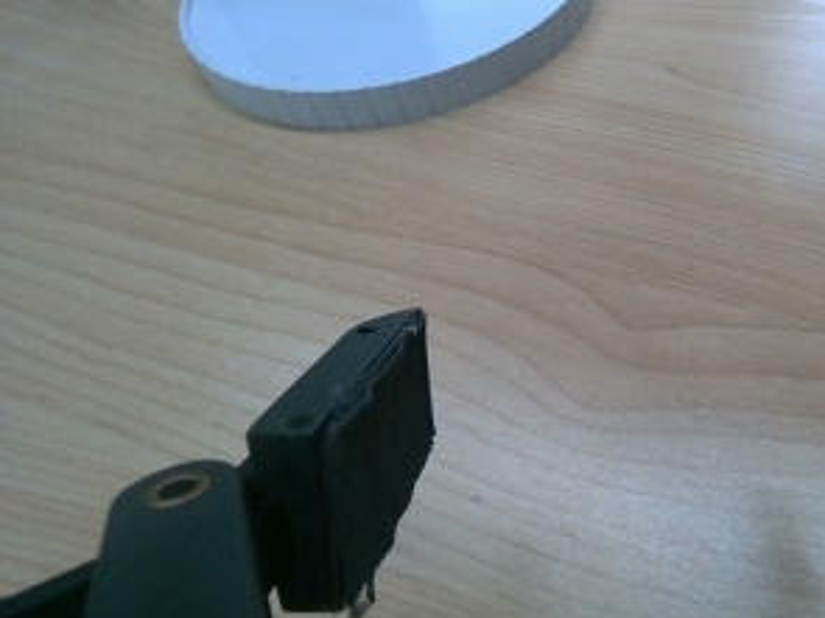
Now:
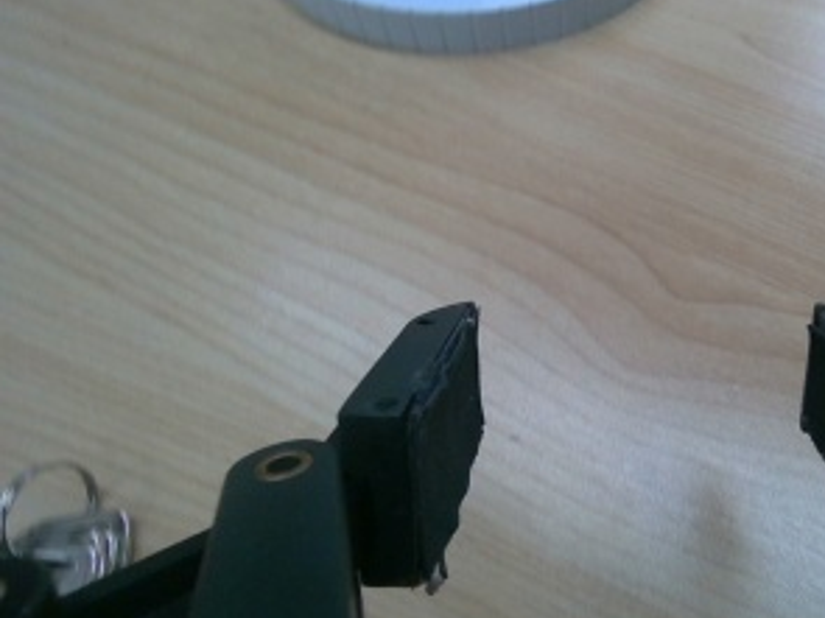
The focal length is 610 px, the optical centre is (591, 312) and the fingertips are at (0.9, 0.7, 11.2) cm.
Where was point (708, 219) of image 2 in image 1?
[653, 246]
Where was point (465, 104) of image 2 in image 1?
[400, 172]
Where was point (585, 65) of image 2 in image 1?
[516, 117]
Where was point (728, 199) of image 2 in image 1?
[671, 224]
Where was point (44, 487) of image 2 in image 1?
out of view
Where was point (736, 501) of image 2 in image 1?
[718, 533]
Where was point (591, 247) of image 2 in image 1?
[538, 291]
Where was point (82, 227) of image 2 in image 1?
[21, 348]
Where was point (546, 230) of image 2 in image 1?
[491, 282]
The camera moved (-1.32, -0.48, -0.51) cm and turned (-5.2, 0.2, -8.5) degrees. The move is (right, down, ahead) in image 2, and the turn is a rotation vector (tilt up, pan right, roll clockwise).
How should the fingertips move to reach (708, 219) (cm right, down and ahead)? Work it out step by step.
Same point in image 1: (653, 246)
Lens distortion: small
With the camera's turn undone = (653, 246) rotated by (5.2, -0.2, 8.5) degrees = (665, 199)
Disparity in x = 665 − 708 = -43 px
Pixels from centre = 665 − 591 = 74 px
Depth = (focal length × move right − pixels from centre × move ahead) / disparity = (610 × (-1.32) − 74 × (-0.51)) / (-43) = (-805.2 − (-37.74)) / (-43) = -767.46 / (-43) = 17.8 cm
Right of the camera = (x − centre x) × depth / focal length = (708 − 591) × 17.8 / 610 = 3.4 cm
Down from the camera = (y − centre y) × depth / focal length = (219 − 312) × 17.8 / 610 = -2.7 cm
From the fingertips = (right, down, depth) − fingertips = (3.4, -2.7, 17.8) − (0.9, 0.7, 11.2) = (2.5, -3.4, 6.6) cm
Between the fingers? no
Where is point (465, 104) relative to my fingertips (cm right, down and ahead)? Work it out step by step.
Same point in image 1: (400, 172)
Lens distortion: small
With the camera's turn undone = (400, 172) rotated by (5.2, -0.2, 8.5) degrees = (420, 84)
Disparity in x = 420 − 465 = -45 px
Pixels from centre = 420 − 591 = -171 px
Depth = (focal length × move right − pixels from centre × move ahead) / disparity = (610 × (-1.32) − (-171) × (-0.51)) / (-45) = (-805.2 − 87.21) / (-45) = -892.41 / (-45) = 19.8 cm
Right of the camera = (x − centre x) × depth / focal length = (465 − 591) × 19.8 / 610 = -4.1 cm
Down from the camera = (y − centre y) × depth / focal length = (104 − 312) × 19.8 / 610 = -6.8 cm
From the fingertips = (right, down, depth) − fingertips = (-4.1, -6.8, 19.8) − (0.9, 0.7, 11.2) = (-5.0, -7.5, 8.6) cm
Between the fingers? no
